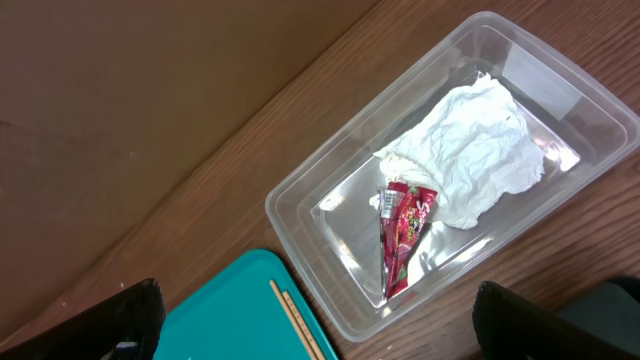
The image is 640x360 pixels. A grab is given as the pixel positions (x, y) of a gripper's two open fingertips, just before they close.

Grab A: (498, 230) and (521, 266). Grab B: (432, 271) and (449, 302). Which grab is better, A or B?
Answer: B

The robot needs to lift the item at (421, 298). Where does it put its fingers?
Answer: [[445, 265], [462, 287]]

